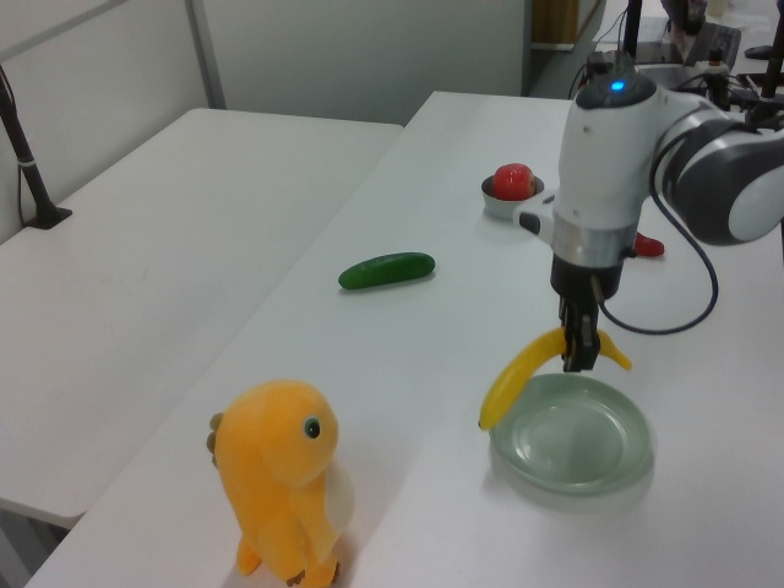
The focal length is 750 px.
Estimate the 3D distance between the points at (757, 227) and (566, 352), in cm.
27.4
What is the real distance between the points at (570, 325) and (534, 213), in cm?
14.1
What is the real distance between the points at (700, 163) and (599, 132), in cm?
9.3
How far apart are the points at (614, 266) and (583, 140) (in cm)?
15.9
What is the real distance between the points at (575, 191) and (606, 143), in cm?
6.3
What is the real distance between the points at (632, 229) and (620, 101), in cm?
14.0
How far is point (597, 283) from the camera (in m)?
0.79
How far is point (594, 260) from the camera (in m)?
0.76
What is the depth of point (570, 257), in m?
0.77
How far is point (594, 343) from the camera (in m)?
0.81
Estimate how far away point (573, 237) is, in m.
0.75
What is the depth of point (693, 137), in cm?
68.7
